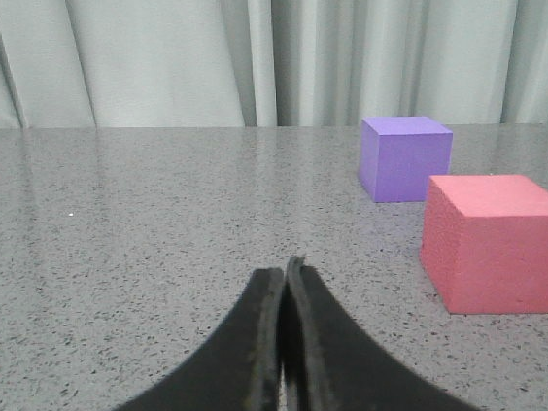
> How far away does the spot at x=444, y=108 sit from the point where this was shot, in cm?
65.5cm
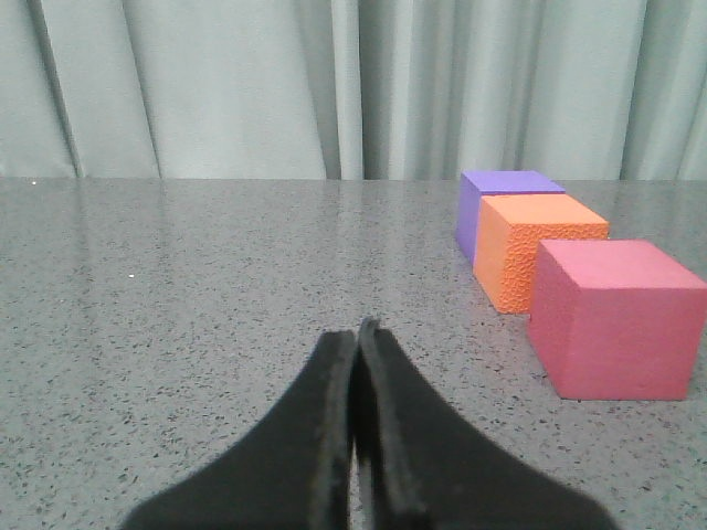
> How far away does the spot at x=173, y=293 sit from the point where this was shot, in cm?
36.4cm
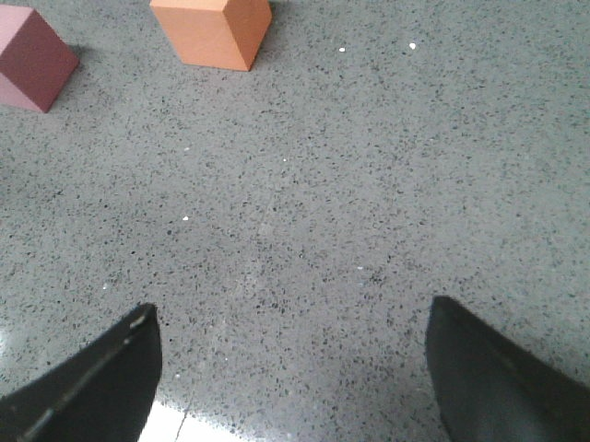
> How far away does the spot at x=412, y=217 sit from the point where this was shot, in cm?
28.8cm
